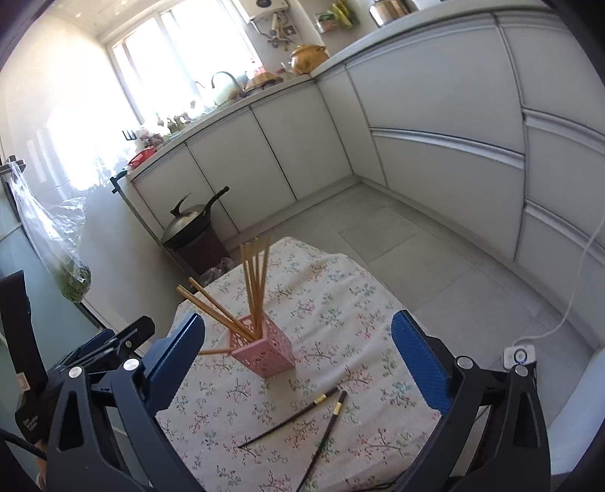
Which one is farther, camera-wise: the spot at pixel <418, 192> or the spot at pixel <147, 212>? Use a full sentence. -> Depth comparison of the spot at pixel <418, 192> and the spot at pixel <147, 212>: the farther is the spot at pixel <147, 212>.
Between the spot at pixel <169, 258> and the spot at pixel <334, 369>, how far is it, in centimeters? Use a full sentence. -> The spot at pixel <334, 369> and the spot at pixel <169, 258> sit about 117.3 centimeters from each other.
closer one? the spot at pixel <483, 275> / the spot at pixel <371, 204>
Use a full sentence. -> Depth-wise, of the spot at pixel <483, 275> and the spot at pixel <371, 204>, the nearer is the spot at pixel <483, 275>.
